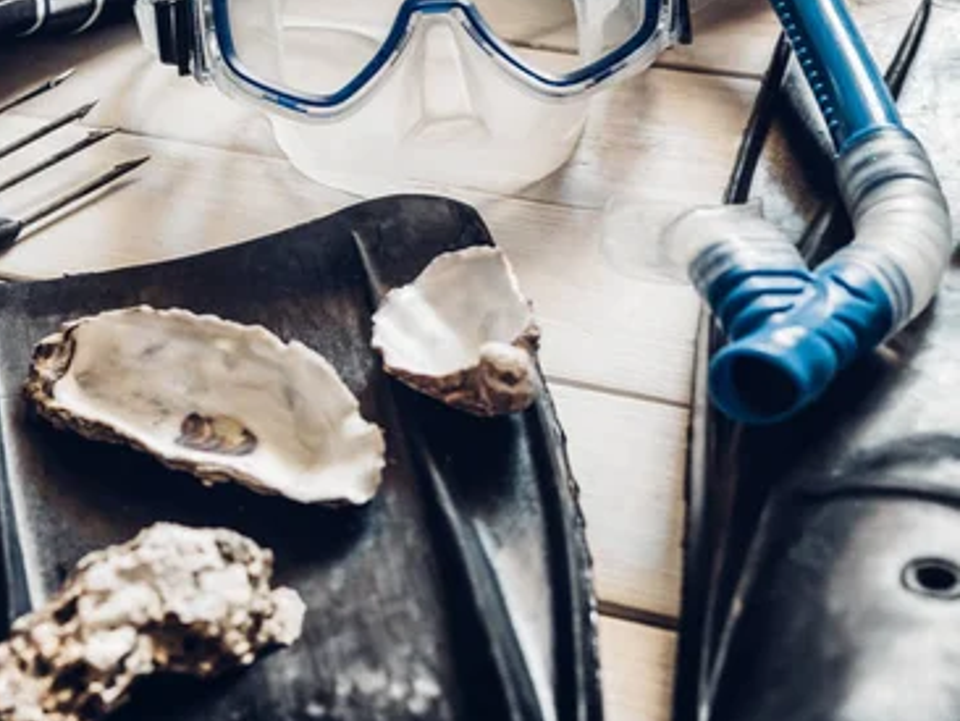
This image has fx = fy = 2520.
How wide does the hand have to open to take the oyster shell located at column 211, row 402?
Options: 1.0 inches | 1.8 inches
1.8 inches
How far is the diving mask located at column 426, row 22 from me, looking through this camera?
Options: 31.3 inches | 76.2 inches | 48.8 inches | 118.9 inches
31.3 inches
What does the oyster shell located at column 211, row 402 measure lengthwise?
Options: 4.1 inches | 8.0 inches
4.1 inches
